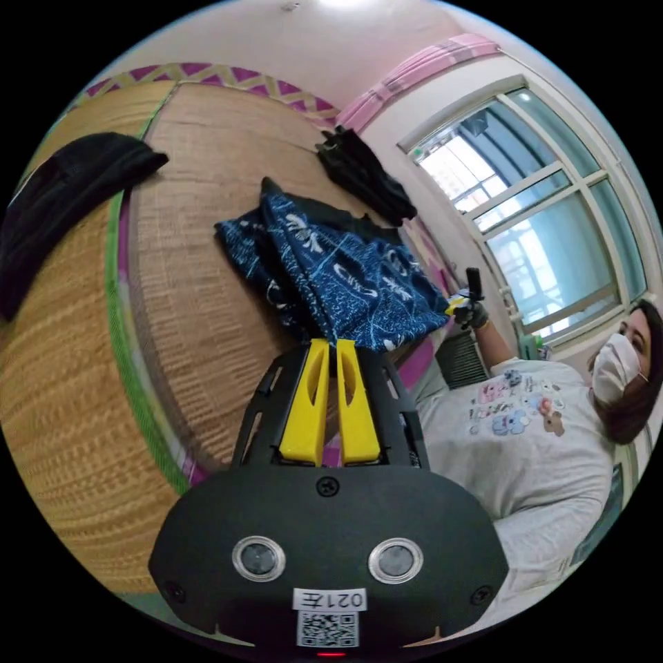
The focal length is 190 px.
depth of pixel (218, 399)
17.0 centimetres.
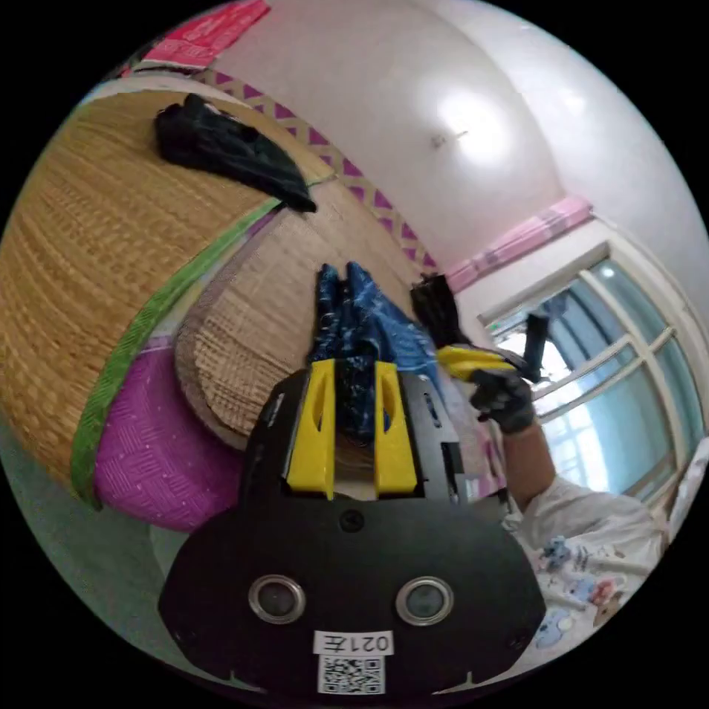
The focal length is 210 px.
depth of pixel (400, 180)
156.2 centimetres.
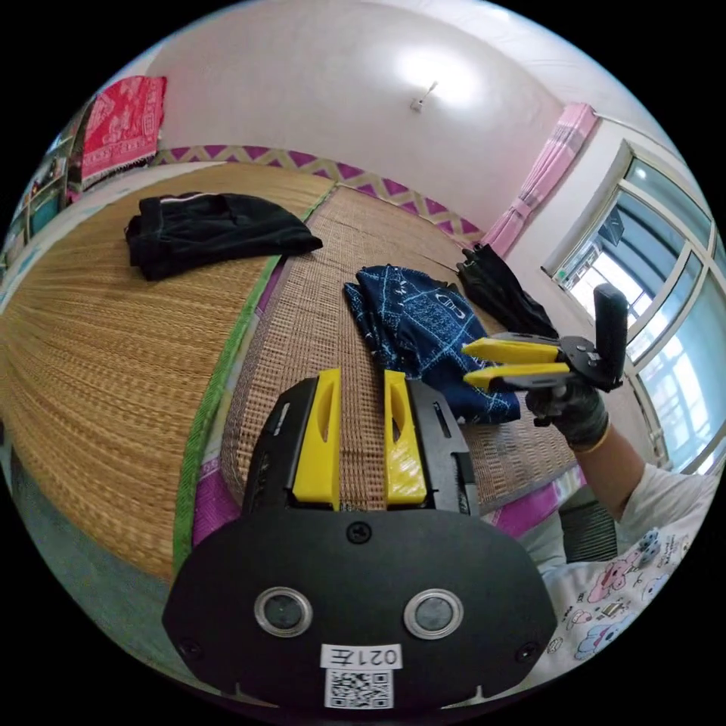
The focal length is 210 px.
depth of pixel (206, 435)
17.1 centimetres.
